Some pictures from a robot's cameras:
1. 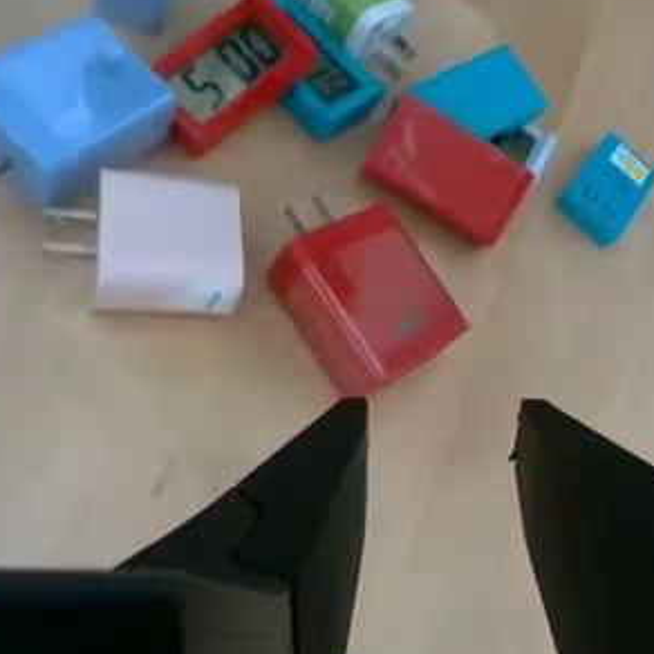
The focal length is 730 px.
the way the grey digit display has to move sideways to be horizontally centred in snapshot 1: right.
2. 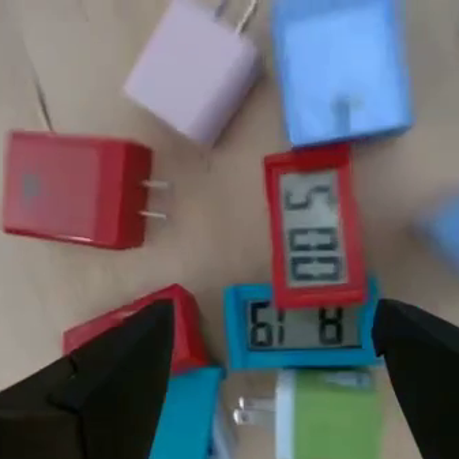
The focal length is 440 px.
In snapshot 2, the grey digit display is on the right.
